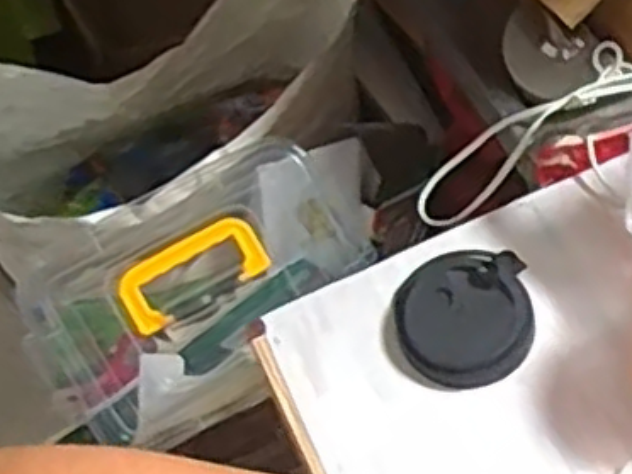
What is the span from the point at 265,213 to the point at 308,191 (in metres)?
0.042

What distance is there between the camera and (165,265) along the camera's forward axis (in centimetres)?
83.4

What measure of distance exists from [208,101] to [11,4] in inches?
9.27

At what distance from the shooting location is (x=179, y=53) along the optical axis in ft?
3.055

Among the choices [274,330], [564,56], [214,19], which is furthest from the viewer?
[214,19]

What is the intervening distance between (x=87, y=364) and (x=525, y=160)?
1.568 feet

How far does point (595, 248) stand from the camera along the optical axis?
0.657 m

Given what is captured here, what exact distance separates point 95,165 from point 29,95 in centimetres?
25.6

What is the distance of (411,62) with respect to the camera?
1.133 m

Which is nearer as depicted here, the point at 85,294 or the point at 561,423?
the point at 561,423

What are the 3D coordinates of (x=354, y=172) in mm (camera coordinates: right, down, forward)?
(35, -58, 885)

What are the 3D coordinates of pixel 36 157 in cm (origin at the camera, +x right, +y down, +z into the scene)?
(-31.8, -9.0, 115.2)

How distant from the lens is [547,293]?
645 millimetres

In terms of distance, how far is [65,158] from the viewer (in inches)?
46.00

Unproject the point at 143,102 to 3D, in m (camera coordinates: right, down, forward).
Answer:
(-0.172, -0.135, 1.007)

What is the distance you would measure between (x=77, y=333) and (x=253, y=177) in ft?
0.760

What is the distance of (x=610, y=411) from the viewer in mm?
588

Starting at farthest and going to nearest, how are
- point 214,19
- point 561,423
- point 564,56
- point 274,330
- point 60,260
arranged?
point 214,19
point 60,260
point 564,56
point 274,330
point 561,423

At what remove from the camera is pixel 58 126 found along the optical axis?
1019mm

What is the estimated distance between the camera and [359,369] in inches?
25.25

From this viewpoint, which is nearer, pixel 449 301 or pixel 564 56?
pixel 449 301

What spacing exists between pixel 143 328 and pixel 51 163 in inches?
16.46

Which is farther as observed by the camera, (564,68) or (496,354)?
(564,68)
